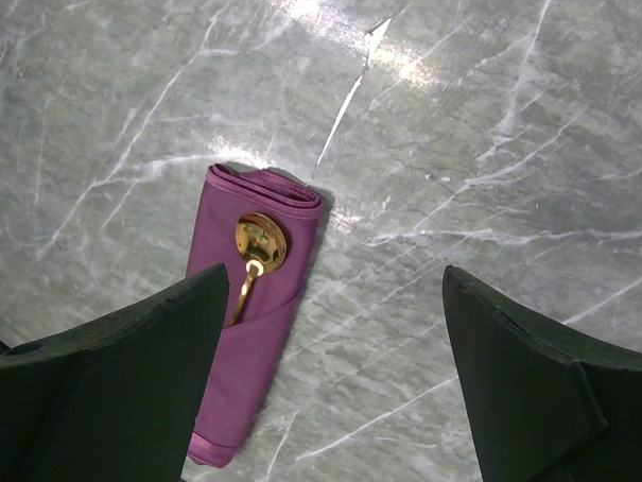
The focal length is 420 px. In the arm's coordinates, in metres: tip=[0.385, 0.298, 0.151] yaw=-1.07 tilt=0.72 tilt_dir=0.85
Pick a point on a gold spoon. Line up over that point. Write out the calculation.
Gold spoon: at (260, 238)
Where the gripper would land: (400, 213)
Error right in the image ≈ -0.088 m
Error up in the image ≈ -0.017 m
Image right, in the arm's axes = (cos(yaw), sin(yaw)) = (cos(-1.07), sin(-1.07)) = (0.480, -0.877)
Image up, in the arm's axes = (-sin(yaw), cos(yaw)) = (0.877, 0.480)
Move = error right * image right + error up * image up = -0.088 * (0.480, -0.877) + (-0.017) * (0.877, 0.480) = (-0.057, 0.069) m
Goal = tip + move = (0.385, 0.298) + (-0.057, 0.069) = (0.328, 0.367) m
Distance to move = sqrt((-0.057)^2 + 0.069^2) = 0.089 m
Already lined up (within 0.02 m)? 0.089 >= 0.02, so no
